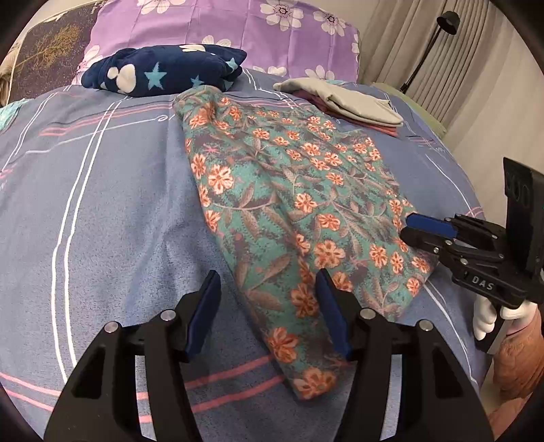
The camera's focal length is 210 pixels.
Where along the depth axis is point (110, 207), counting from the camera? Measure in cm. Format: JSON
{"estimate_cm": 13.0}

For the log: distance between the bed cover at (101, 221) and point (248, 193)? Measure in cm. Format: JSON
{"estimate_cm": 11.5}

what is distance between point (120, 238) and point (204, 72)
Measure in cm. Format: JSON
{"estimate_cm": 34.8}

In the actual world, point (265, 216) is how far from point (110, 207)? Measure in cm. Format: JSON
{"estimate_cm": 12.4}

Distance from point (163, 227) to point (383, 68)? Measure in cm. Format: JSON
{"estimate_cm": 171.3}

